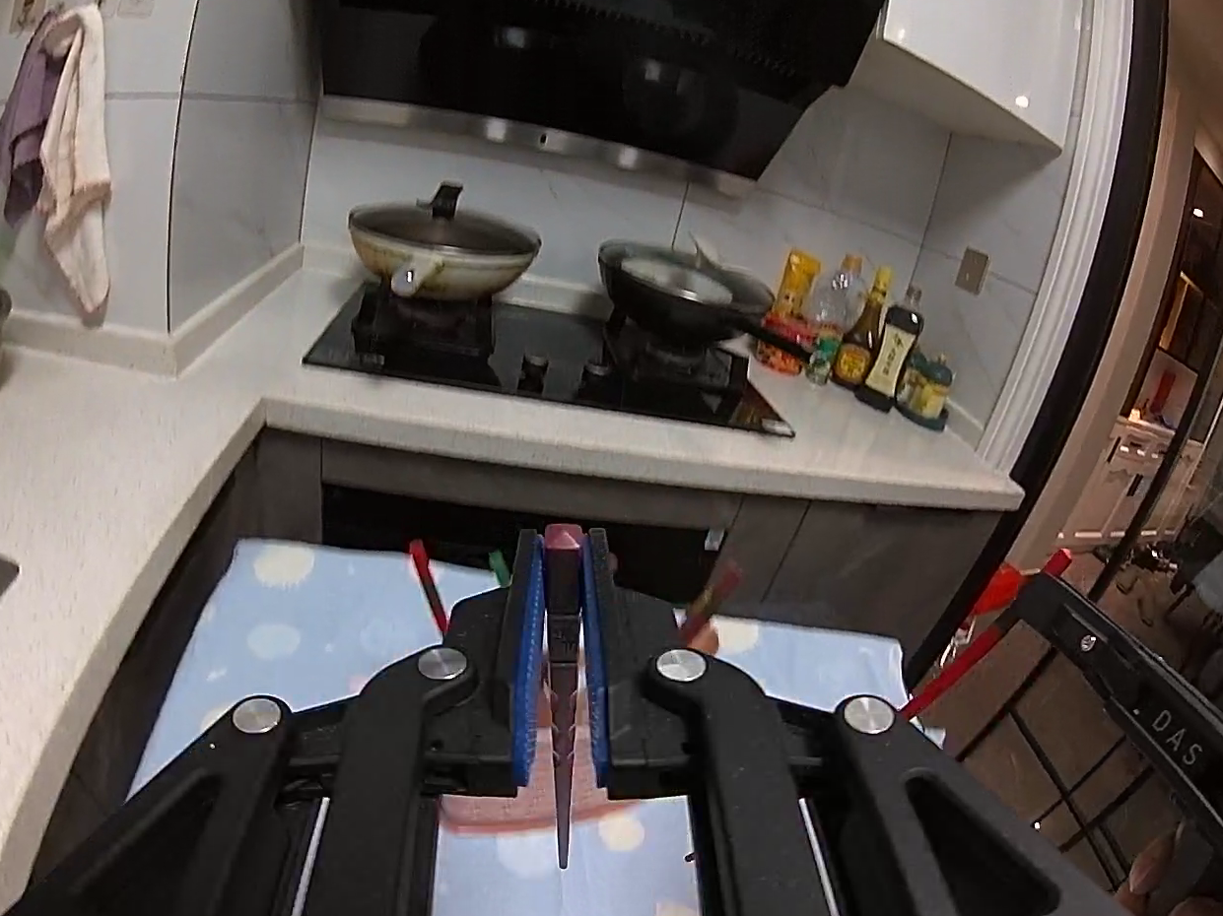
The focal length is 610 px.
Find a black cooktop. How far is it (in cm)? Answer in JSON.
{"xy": [498, 347], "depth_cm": 101.1}
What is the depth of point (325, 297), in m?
1.060
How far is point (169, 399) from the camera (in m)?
0.624
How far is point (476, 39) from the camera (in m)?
0.926
